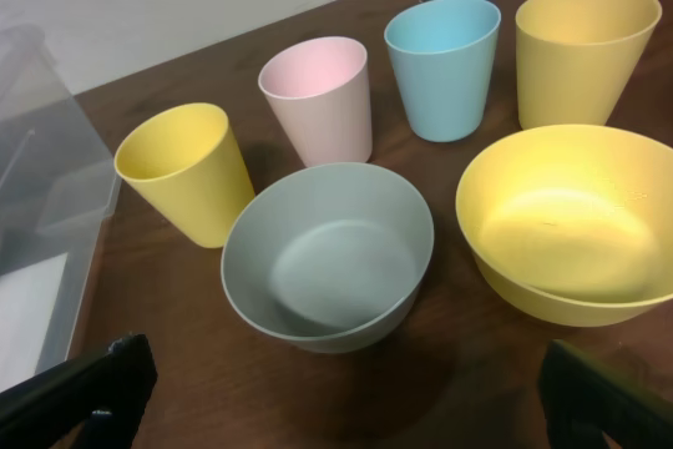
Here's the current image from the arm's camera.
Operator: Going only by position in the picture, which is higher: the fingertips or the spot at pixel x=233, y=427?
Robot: In the picture, the fingertips appear higher than the spot at pixel x=233, y=427.
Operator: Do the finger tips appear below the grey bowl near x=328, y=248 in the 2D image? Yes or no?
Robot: Yes.
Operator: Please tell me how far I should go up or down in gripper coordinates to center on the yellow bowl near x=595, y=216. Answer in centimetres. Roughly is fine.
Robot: Go 3 cm down.
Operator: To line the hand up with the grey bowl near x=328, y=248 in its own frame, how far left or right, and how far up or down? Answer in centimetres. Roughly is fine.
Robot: Move the gripper 1 cm left and 6 cm down.
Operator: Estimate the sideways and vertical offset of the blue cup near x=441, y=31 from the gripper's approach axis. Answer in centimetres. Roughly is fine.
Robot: To center the blue cup near x=441, y=31 on the tool axis, the gripper moves 7 cm right and 8 cm up.
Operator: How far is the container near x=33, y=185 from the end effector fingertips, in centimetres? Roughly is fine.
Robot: Roughly 28 cm.
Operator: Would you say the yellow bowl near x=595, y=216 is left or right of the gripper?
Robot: Right!
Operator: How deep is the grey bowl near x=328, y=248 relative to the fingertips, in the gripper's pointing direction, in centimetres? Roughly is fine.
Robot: About 17 cm, forward only.
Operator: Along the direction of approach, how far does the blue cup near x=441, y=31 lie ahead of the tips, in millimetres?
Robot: About 262 mm, forward only.
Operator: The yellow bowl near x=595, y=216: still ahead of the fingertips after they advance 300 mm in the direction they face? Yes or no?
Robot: No.
